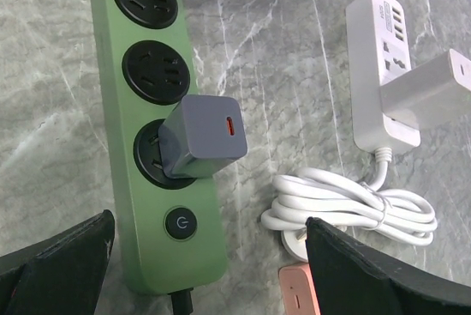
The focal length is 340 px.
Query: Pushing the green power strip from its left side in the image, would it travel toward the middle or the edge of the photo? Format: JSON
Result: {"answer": "the middle"}
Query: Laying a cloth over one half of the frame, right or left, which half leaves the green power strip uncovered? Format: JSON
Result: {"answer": "right"}
